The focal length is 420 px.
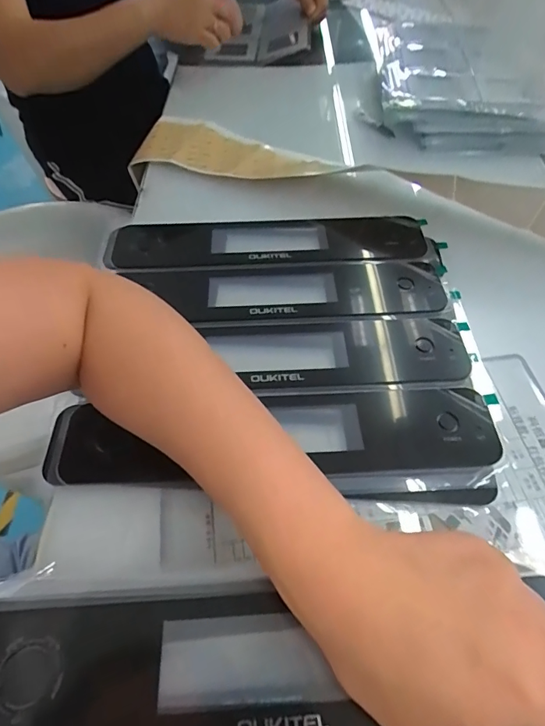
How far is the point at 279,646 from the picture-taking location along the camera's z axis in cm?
21.8

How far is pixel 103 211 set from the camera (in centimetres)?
84.3

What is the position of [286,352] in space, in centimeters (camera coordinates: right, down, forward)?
(1.2, -0.9, 35.4)

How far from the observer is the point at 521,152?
52.7 cm

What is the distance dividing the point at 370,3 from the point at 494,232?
631mm

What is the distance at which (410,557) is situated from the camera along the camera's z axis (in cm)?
19.4

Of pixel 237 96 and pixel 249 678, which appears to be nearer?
pixel 249 678

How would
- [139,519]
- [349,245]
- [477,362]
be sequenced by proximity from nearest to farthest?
[139,519]
[477,362]
[349,245]

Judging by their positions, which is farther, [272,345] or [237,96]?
[237,96]

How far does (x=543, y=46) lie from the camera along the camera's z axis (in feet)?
2.002

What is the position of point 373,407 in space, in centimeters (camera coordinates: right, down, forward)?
(7.7, 3.4, 32.2)

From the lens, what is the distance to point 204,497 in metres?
0.294

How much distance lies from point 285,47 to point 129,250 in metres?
0.477

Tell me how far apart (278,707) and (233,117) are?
0.739 m

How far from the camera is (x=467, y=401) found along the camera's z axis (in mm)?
322

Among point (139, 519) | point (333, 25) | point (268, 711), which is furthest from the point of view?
point (333, 25)

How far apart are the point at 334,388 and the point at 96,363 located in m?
0.179

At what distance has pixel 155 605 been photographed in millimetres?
226

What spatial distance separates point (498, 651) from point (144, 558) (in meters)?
0.205

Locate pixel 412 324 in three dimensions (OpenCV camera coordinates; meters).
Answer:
(0.119, -0.033, 0.361)

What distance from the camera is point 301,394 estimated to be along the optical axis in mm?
334

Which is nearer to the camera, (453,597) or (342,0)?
(453,597)

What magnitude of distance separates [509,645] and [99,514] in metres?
0.245
